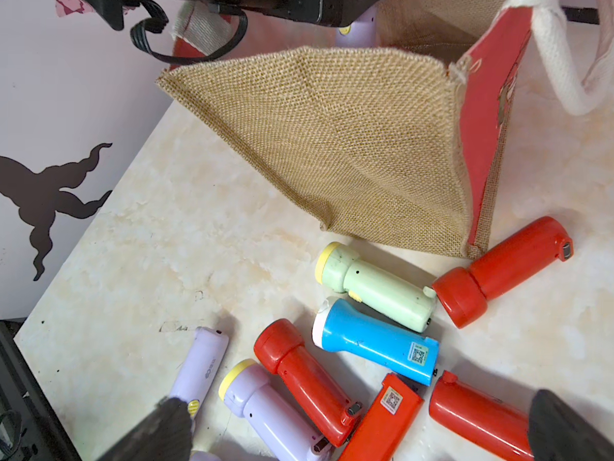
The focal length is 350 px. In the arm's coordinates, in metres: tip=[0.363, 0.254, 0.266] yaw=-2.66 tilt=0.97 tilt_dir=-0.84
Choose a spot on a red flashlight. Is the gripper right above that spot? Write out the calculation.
Red flashlight: pixel (481, 424)
Where the gripper would land: (452, 408)
Error right in the image ≈ 0.021 m
Error up in the image ≈ -0.010 m
Image right, in the arm's axes = (cos(yaw), sin(yaw)) = (cos(-2.66), sin(-2.66)) = (-0.886, -0.463)
Image up, in the arm's axes = (-sin(yaw), cos(yaw)) = (0.463, -0.886)
Move = error right * image right + error up * image up = 0.021 * (-0.886, -0.463) + (-0.010) * (0.463, -0.886) = (-0.023, -0.001) m
Goal = tip + move = (0.363, 0.254) + (-0.023, -0.001) = (0.340, 0.253) m
Distance to move = sqrt((-0.023)^2 + (-0.001)^2) = 0.023 m
Lined up (within 0.02 m)? 0.023 >= 0.02, so no
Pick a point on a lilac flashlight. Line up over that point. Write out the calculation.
Lilac flashlight: pixel (202, 365)
Where the gripper would land: (452, 408)
Error right in the image ≈ -0.264 m
Error up in the image ≈ 0.037 m
Image right, in the arm's axes = (cos(yaw), sin(yaw)) = (cos(-2.66), sin(-2.66)) = (-0.886, -0.463)
Image up, in the arm's axes = (-sin(yaw), cos(yaw)) = (0.463, -0.886)
Move = error right * image right + error up * image up = -0.264 * (-0.886, -0.463) + 0.037 * (0.463, -0.886) = (0.251, 0.089) m
Goal = tip + move = (0.363, 0.254) + (0.251, 0.089) = (0.614, 0.343) m
Distance to move = sqrt(0.251^2 + 0.089^2) = 0.266 m
Already lined up (within 0.02 m)? 0.266 >= 0.02, so no
